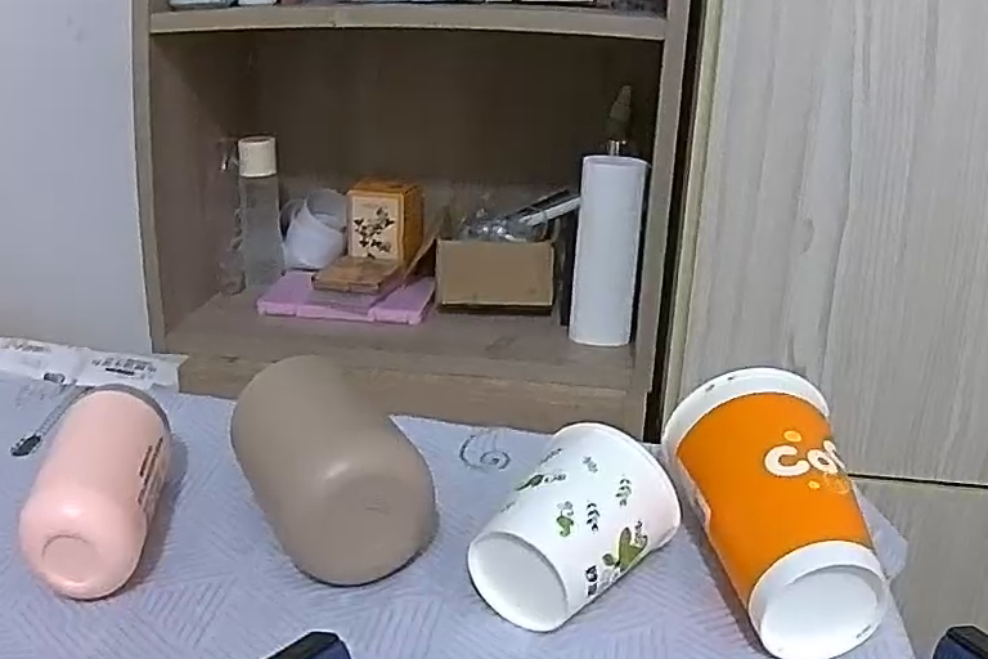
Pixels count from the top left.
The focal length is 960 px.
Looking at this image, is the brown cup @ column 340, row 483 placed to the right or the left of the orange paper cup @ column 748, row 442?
left
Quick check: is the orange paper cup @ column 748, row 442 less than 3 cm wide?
No
